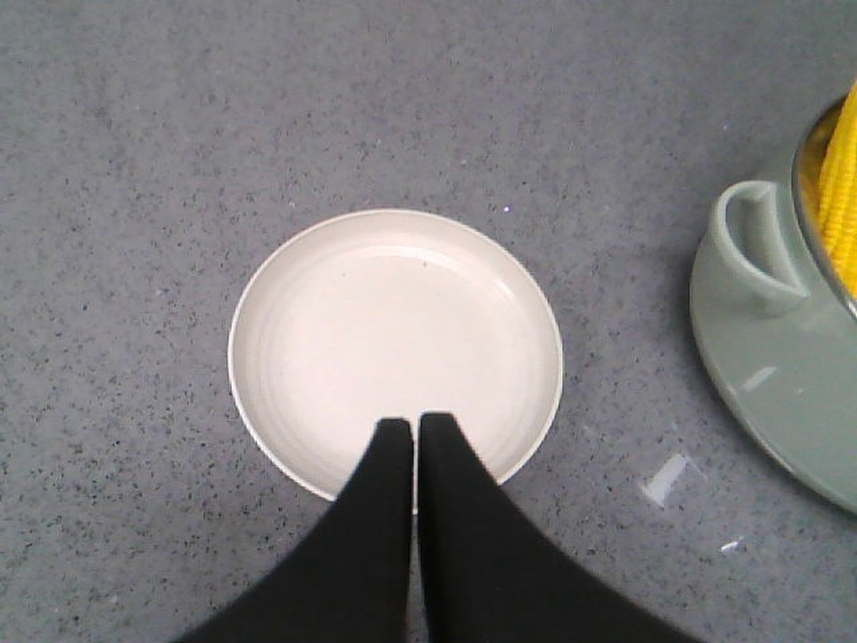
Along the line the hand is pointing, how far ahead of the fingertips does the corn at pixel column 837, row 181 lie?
about 9.3 inches
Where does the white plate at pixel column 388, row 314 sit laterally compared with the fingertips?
left: 0.4 inches
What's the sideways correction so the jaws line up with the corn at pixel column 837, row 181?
right: 8.6 inches
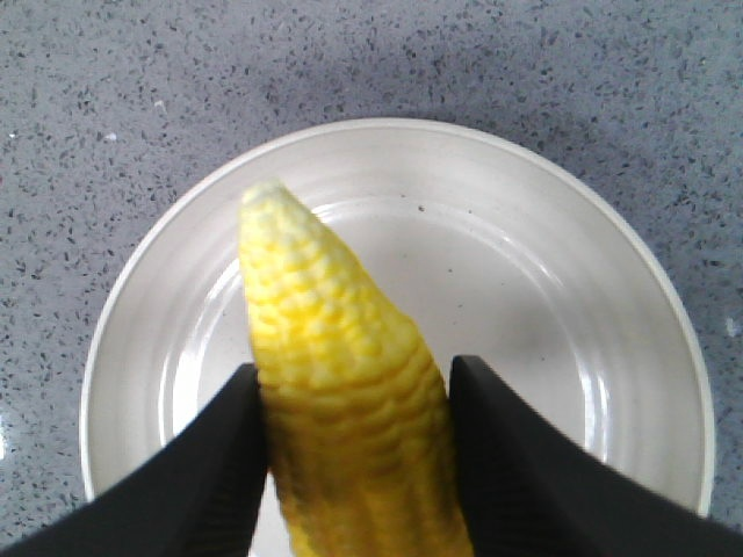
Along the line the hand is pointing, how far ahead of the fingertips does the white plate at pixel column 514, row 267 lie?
about 3.0 inches
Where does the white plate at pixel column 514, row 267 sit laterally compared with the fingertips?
right: 2.1 inches
